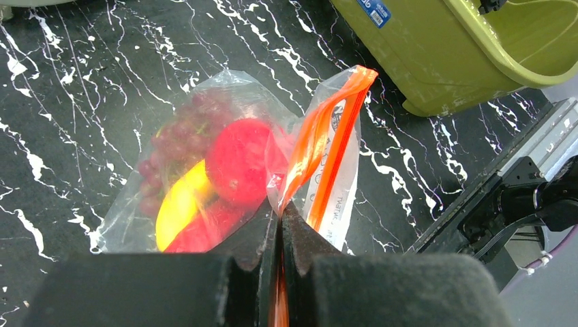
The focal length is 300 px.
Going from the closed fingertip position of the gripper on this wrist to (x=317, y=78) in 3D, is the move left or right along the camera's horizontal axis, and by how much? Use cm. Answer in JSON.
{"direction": "right", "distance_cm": 5.0}

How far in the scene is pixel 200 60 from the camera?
0.37 m

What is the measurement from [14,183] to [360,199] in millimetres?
386

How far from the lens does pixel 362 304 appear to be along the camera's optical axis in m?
0.03

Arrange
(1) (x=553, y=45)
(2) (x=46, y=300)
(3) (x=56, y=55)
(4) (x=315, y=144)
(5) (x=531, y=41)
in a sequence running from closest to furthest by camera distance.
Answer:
(2) (x=46, y=300)
(4) (x=315, y=144)
(3) (x=56, y=55)
(1) (x=553, y=45)
(5) (x=531, y=41)

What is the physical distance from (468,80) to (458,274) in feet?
1.20

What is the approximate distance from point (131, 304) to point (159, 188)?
1.047 ft

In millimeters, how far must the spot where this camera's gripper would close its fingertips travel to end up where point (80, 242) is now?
259

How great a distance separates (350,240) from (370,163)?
111mm

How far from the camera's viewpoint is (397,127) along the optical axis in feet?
1.42

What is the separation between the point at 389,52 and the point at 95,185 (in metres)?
0.39

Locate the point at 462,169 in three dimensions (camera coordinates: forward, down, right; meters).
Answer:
(0.454, 0.005, 0.278)

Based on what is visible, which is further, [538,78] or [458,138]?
[458,138]

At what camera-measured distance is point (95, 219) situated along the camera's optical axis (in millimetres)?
303

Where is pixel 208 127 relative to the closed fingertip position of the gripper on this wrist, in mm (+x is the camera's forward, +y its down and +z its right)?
(203, -66, -87)

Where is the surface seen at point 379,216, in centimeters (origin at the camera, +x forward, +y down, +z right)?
(39.7, 6.8, 12.9)

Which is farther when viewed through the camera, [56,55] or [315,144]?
[56,55]

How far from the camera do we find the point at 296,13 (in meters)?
0.42

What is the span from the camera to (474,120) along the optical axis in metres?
0.48

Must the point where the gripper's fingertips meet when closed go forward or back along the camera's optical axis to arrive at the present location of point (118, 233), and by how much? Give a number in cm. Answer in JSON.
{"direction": "forward", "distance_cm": 15.8}

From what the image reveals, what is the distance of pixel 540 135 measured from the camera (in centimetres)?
52.0

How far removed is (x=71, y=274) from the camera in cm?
3.3

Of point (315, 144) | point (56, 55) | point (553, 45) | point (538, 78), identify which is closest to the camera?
point (315, 144)

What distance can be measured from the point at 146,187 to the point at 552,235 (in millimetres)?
621

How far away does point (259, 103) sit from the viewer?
1.247 ft

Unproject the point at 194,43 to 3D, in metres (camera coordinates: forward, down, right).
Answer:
(0.370, -0.154, -0.113)

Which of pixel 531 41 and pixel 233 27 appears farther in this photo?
pixel 531 41
